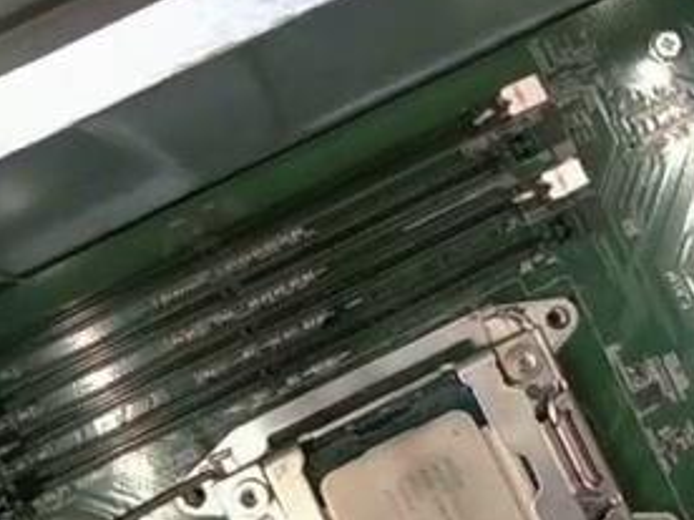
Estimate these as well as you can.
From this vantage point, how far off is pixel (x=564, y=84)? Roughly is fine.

The distance from the camera to pixel (x=564, y=84) is 23 cm.

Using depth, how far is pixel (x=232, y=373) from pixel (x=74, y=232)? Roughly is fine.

The distance of pixel (x=232, y=373) from pixel (x=74, y=232) is about 5 cm.

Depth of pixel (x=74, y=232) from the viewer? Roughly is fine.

In this image, the depth of pixel (x=74, y=232) is roughly 22 cm.

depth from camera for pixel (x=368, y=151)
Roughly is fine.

The range from the camera to pixel (x=368, y=151) is 23 cm.

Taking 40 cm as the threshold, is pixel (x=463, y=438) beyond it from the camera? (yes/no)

no

